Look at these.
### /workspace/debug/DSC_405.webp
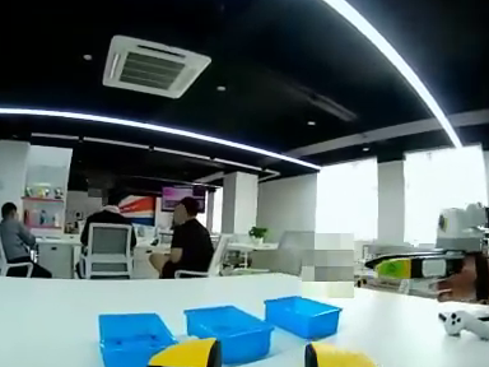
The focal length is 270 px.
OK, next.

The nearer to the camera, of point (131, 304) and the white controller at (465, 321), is the white controller at (465, 321).
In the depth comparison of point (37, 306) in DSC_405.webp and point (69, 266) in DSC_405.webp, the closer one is point (37, 306) in DSC_405.webp.
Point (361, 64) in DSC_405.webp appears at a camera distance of 2.56 m.
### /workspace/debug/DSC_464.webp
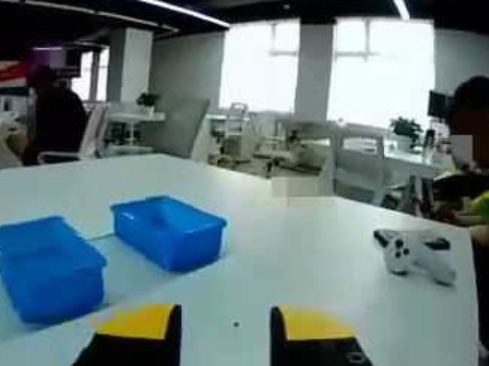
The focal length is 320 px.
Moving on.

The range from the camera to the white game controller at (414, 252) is 0.46 m.
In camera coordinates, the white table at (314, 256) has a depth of 0.52 m.
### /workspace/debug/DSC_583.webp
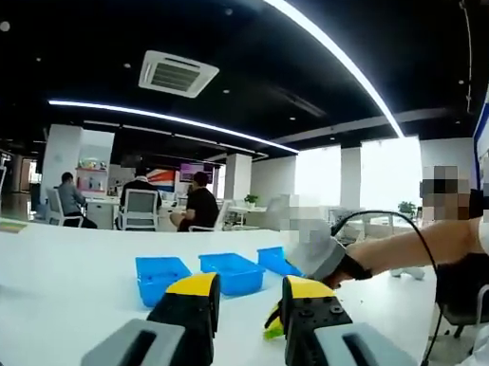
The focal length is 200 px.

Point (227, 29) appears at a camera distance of 1.72 m.
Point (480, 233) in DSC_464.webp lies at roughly 0.66 m from the camera.
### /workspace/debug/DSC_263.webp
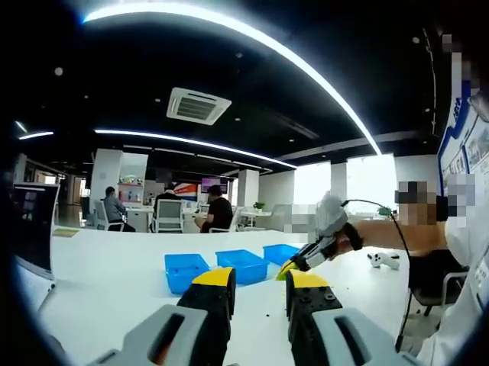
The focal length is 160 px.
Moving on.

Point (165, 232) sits 2.27 m from the camera.
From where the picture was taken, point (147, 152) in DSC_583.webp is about 5.02 m away.
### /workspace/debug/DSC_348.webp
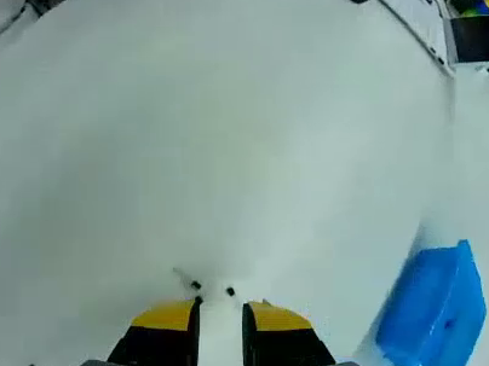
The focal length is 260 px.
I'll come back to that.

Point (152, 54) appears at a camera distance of 0.16 m.
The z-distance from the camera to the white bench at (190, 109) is 0.16 m.
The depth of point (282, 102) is 0.19 m.
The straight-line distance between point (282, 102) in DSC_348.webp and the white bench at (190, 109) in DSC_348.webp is 0.07 m.
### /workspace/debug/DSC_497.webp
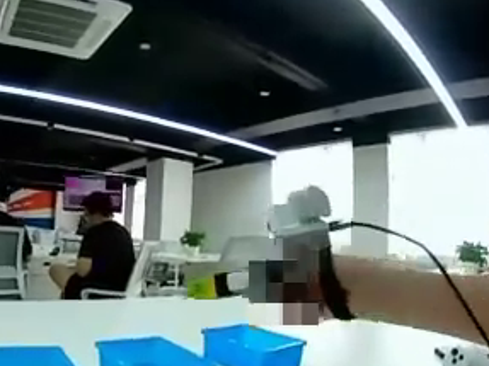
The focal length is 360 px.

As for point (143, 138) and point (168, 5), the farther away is point (143, 138).
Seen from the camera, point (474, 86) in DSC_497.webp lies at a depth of 3.40 m.
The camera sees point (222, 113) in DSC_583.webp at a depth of 3.90 m.
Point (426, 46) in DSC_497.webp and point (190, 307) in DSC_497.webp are 3.20 m apart.
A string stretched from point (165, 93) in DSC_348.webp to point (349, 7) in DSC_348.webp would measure 0.30 m.
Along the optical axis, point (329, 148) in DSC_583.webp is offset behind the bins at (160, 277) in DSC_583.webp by 4.58 m.
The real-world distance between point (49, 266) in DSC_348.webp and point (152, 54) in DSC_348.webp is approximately 0.16 m.
